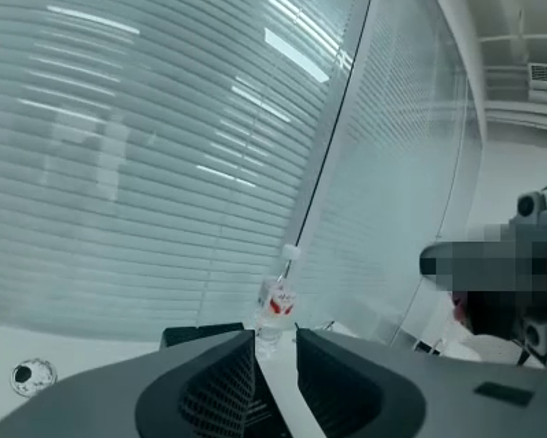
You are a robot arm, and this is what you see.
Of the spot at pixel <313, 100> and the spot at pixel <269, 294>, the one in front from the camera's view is the spot at pixel <269, 294>.
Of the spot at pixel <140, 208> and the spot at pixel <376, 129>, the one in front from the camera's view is the spot at pixel <140, 208>.
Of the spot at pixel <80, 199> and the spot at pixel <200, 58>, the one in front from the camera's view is the spot at pixel <80, 199>.
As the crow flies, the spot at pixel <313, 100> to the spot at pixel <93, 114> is 0.393 meters.
